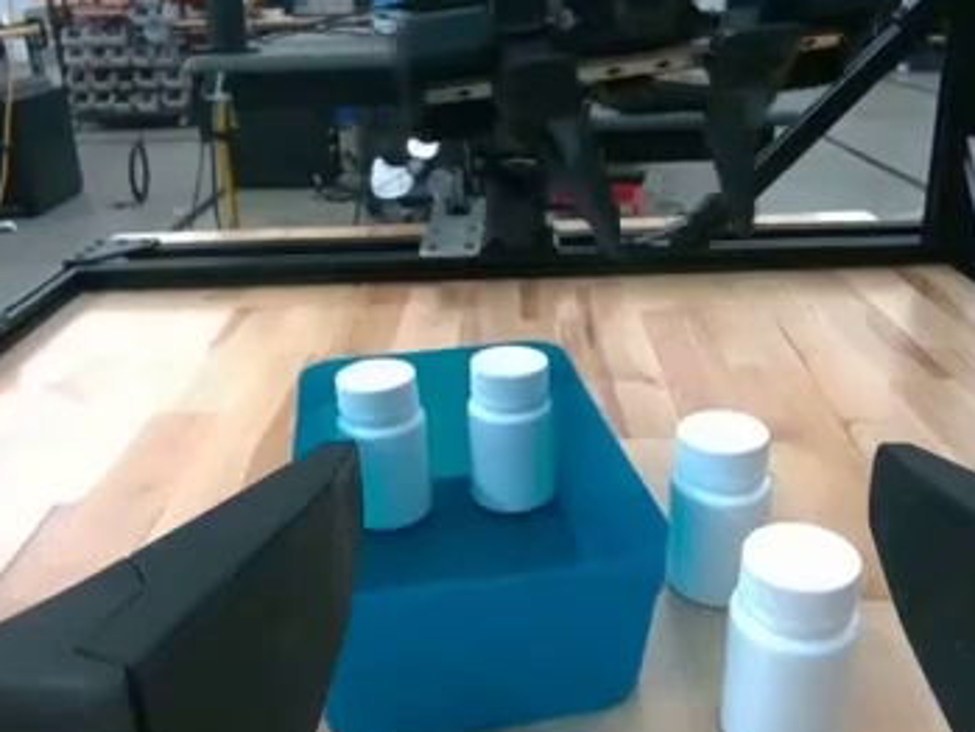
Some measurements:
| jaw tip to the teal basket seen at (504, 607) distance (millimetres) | 189 |
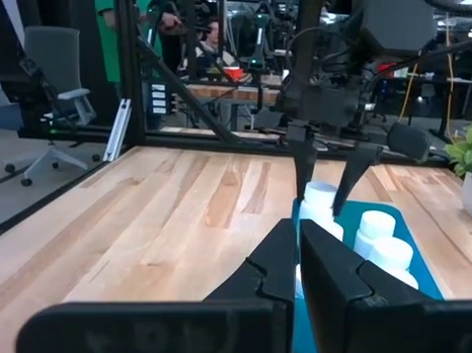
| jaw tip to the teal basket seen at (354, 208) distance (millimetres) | 366 |
